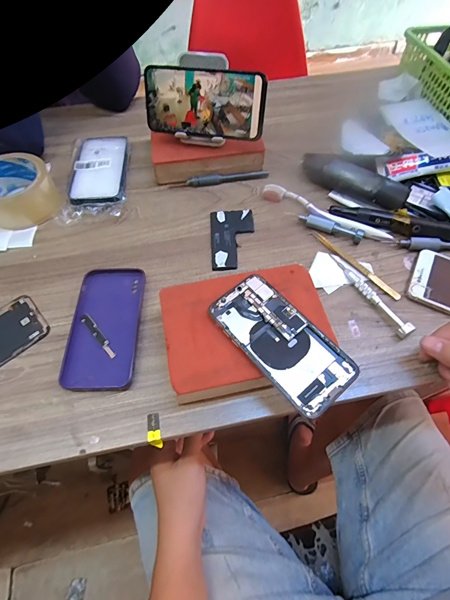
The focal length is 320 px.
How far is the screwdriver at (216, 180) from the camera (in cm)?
47.9
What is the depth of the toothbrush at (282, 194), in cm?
43.0
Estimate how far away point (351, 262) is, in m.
0.392
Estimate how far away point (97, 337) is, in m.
0.354
